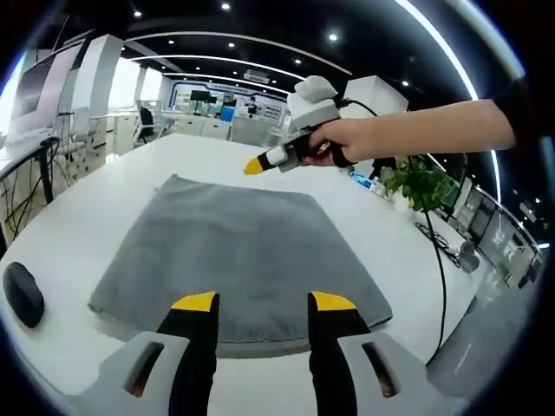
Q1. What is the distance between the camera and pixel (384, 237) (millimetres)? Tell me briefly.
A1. Pixel (384, 237) is at a depth of 423 millimetres.

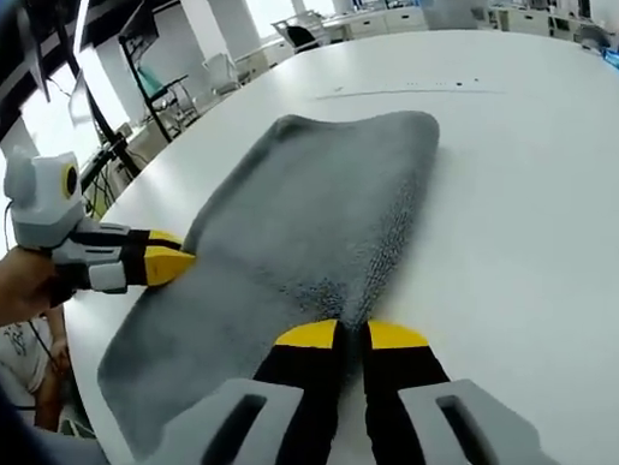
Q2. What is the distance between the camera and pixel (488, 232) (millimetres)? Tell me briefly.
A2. Pixel (488, 232) is at a depth of 128 millimetres.

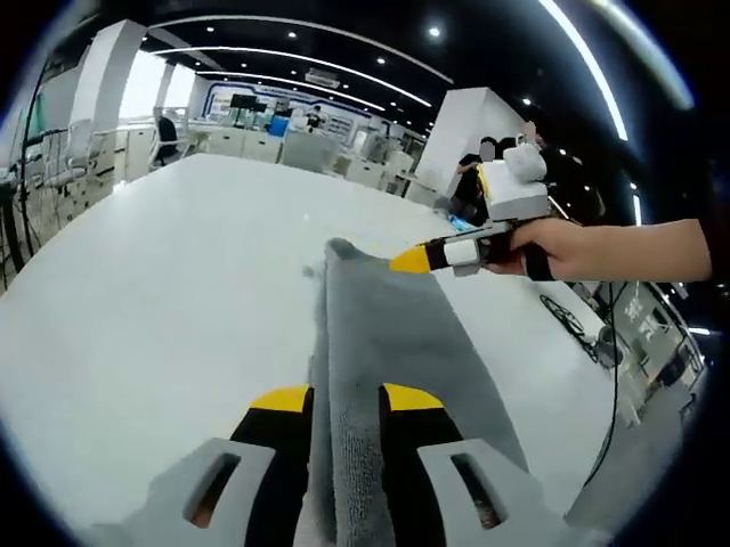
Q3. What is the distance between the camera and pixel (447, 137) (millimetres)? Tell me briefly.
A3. Pixel (447, 137) is at a depth of 3166 millimetres.

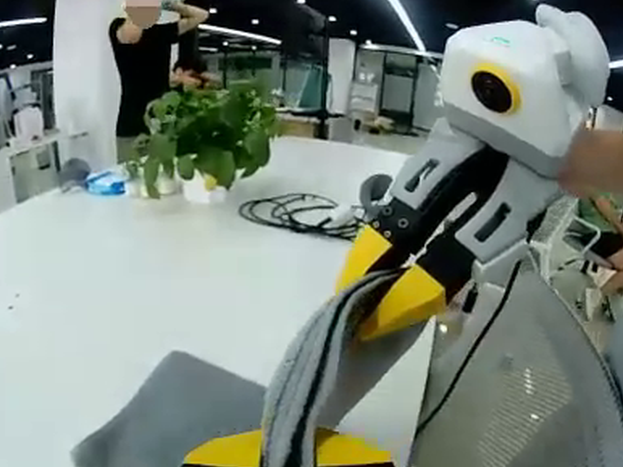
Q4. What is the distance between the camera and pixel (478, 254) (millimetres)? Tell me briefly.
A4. Pixel (478, 254) is at a depth of 149 millimetres.

